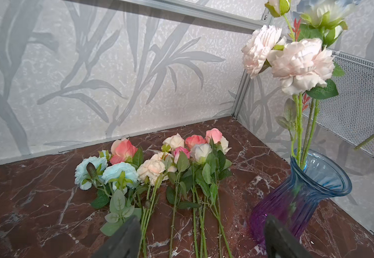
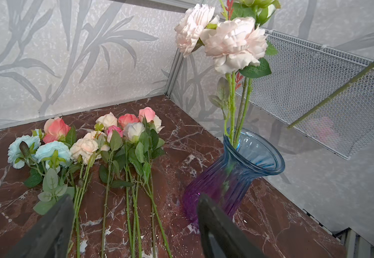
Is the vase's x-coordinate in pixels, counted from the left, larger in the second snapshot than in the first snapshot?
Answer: No.
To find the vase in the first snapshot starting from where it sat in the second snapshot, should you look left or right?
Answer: Right.
